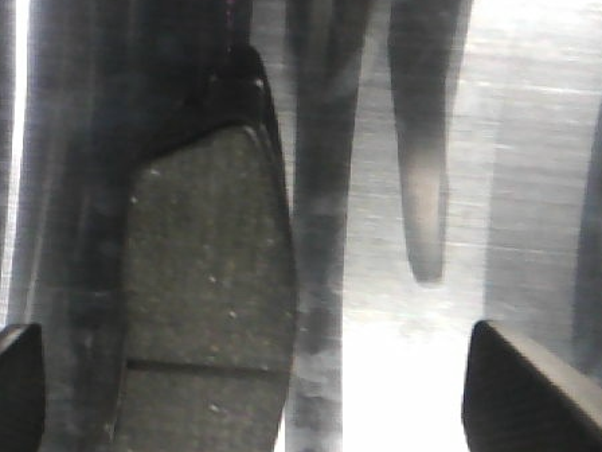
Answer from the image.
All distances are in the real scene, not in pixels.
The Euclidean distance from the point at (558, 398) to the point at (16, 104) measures 0.12 meters.
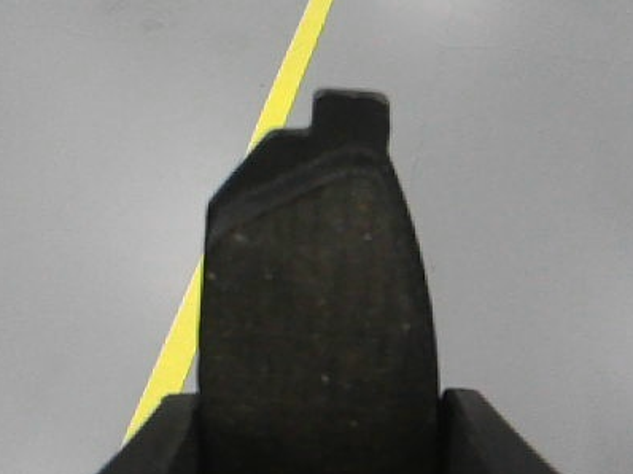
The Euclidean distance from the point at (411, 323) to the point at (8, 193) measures 1.46 meters.
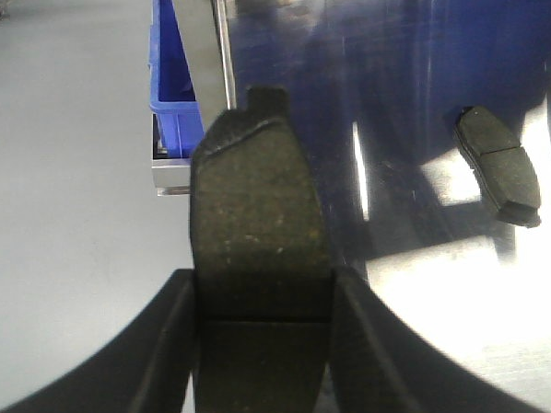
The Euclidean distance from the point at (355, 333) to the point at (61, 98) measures 1.64 meters.
